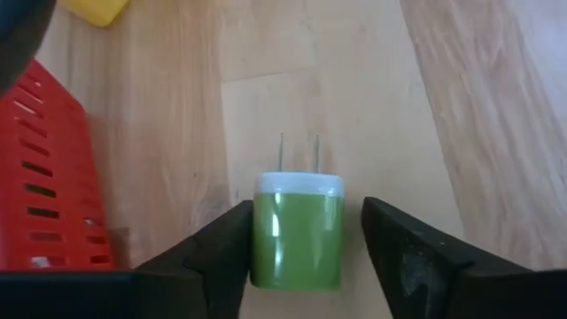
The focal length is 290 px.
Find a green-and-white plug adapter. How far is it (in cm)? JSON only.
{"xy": [299, 231], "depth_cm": 8.4}
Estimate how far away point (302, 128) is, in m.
0.122
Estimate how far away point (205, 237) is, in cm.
7.3
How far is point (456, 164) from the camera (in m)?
0.113
